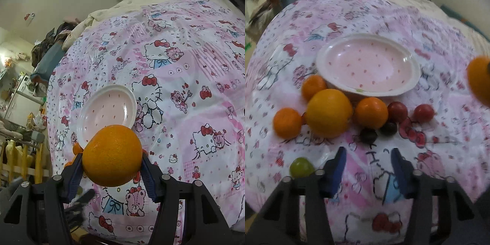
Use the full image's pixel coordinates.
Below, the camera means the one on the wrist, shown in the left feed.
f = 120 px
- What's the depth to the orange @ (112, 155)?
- Approx. 8.9 cm.
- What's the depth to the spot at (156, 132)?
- Approx. 22.3 cm.
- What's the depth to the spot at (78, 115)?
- Approx. 35.1 cm.
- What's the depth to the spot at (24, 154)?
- Approx. 114.9 cm.
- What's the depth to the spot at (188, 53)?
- Approx. 21.6 cm.
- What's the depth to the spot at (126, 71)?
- Approx. 33.5 cm.
